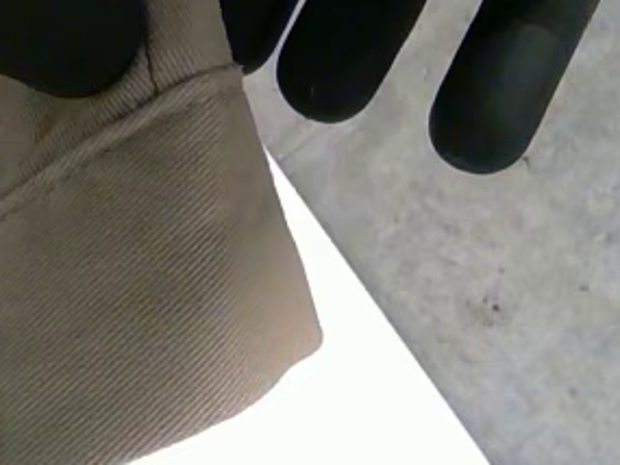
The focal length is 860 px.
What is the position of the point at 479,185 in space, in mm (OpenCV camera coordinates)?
(132, -38, 695)

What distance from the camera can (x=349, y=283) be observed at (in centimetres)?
71.0

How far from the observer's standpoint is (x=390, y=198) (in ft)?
2.378

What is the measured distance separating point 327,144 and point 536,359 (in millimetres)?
240

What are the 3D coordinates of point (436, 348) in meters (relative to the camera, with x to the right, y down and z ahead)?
(0.099, 0.092, 0.716)

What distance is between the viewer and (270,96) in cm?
76.4

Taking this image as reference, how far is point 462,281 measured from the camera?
27.72 inches

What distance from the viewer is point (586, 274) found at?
667 millimetres

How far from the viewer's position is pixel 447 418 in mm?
689

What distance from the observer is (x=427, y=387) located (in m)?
0.696

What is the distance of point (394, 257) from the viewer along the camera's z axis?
0.726 metres

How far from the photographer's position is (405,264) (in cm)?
72.3

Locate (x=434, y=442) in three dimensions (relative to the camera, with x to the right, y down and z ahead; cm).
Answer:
(8.6, 14.8, 64.0)
